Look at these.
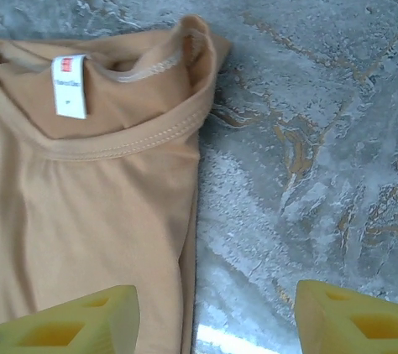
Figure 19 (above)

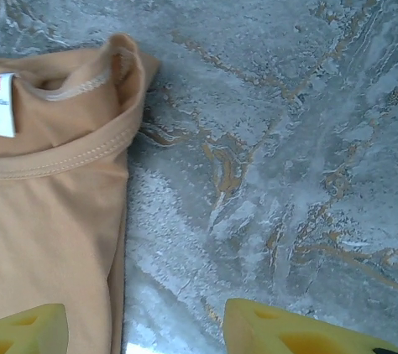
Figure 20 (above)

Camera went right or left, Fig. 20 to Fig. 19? left
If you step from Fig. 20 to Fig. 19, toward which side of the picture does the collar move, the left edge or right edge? right edge
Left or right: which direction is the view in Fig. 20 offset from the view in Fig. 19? right
